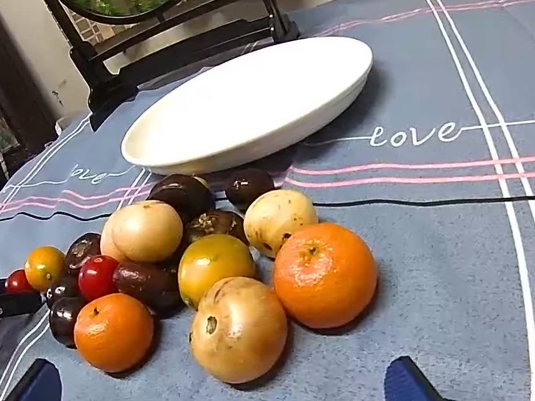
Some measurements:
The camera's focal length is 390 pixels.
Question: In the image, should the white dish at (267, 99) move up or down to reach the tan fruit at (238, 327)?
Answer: down

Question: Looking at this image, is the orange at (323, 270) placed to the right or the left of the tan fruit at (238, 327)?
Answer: right

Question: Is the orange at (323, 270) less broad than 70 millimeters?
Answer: yep

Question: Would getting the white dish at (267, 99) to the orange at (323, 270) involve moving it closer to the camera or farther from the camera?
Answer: closer

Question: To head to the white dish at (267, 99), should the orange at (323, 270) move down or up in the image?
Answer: up

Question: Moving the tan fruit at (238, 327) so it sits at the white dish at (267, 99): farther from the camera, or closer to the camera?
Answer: farther

